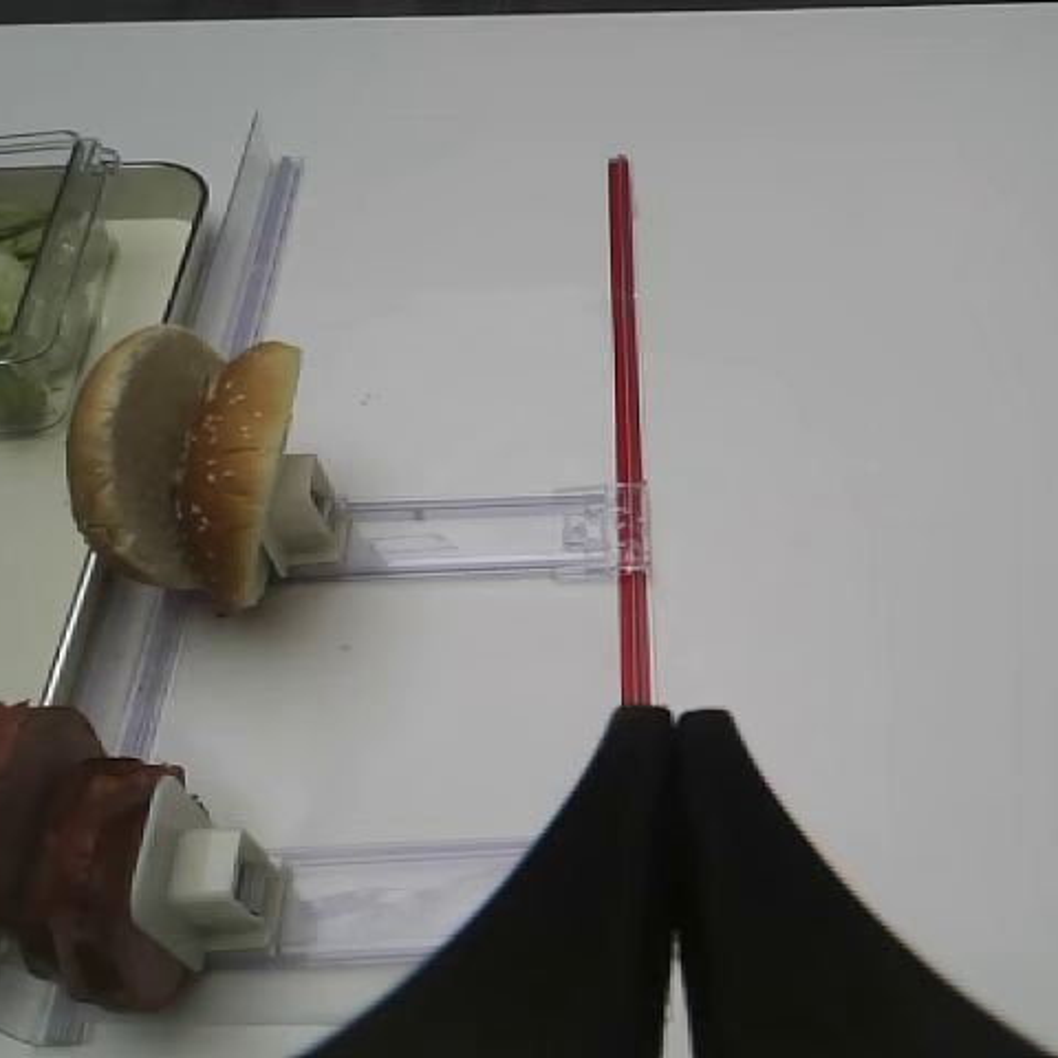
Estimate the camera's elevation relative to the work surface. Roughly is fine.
~340 mm
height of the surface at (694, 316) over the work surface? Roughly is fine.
~0 mm
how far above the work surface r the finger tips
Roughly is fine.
~224 mm
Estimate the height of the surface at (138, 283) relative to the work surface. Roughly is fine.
~0 mm
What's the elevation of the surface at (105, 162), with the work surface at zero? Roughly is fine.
~42 mm
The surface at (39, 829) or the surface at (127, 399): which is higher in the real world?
The surface at (127, 399)
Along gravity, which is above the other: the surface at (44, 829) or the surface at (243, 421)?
The surface at (243, 421)
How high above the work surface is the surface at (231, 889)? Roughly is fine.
~42 mm
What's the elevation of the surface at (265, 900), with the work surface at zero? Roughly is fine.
~17 mm
